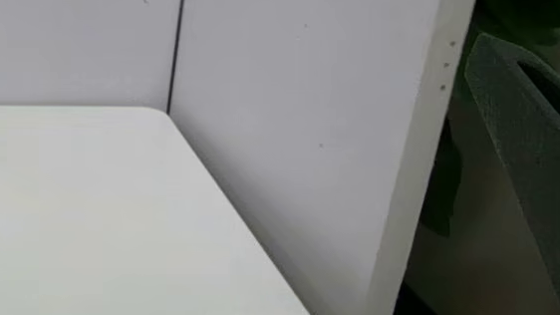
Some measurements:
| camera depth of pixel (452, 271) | 1.578 metres. |
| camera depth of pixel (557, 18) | 0.835 metres. |
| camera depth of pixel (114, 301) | 0.443 metres. |
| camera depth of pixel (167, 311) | 0.448 metres. |
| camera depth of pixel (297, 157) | 0.560 metres. |
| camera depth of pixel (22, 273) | 0.447 metres. |
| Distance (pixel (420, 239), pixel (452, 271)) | 0.109 metres. |
